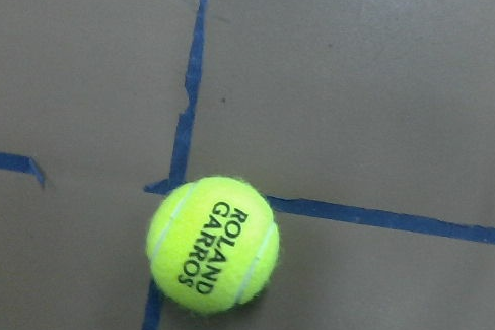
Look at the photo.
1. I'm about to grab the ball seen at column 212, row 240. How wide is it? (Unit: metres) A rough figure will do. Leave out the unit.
0.06
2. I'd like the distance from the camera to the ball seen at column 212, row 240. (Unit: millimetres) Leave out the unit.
224
